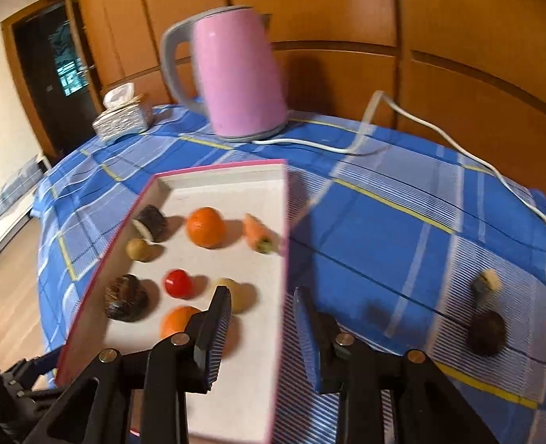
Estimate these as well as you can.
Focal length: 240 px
- Check whether the distance from the camera to the surface at (182, 31) exceeds 20 inches.
- no
- Is the surface at (151, 363) more than 4 inches from where the picture was taken?
- no
- The cloth at (386, 228) and the surface at (245, 185): which of them is farther from the lens?
- the surface at (245, 185)
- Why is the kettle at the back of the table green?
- The kettle isn't green; it is pink with a grey handle.
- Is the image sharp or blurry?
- It is somewhat soft and blurry overall.
- From this vantage point, how far off is the surface at (275, 210)? A rough figure will do. Write numbers in words.
- eleven inches
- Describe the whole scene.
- A table is covered with a patterned cloth and has a shallow tray holding several small, mostly rounded objects. A kettle with a cord stands behind the tray, a tissue box sits towards the back left, and a couple of small items lie to the right. Black gripper parts show along the bottom edge, and wooden panels are in the background.
